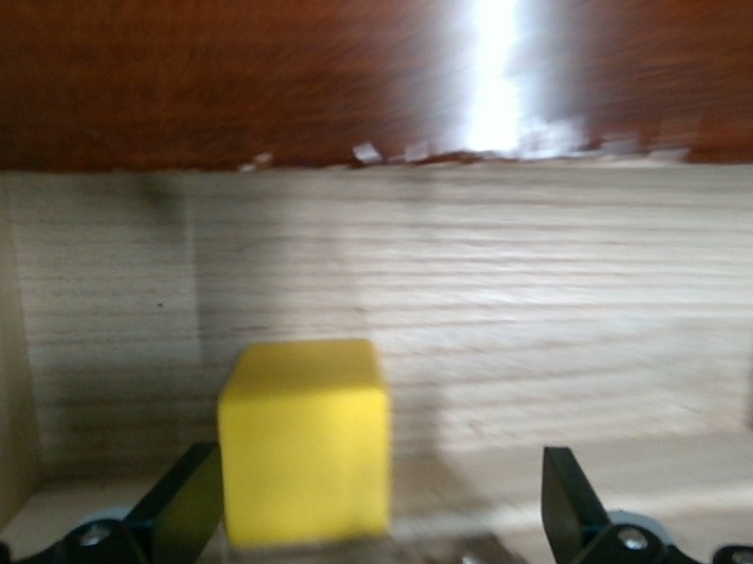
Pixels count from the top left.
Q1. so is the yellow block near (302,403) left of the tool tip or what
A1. Yes

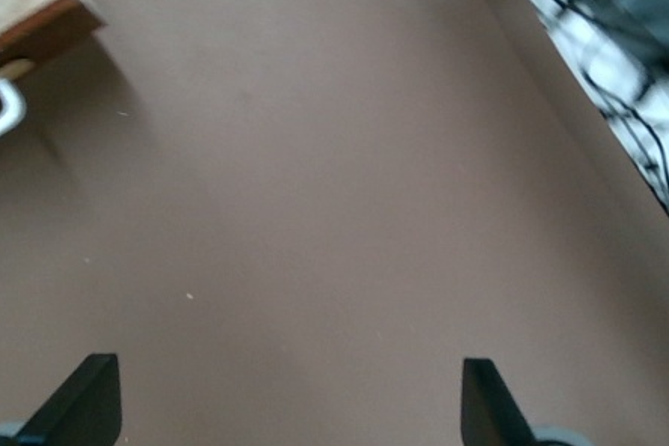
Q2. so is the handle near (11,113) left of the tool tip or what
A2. Yes

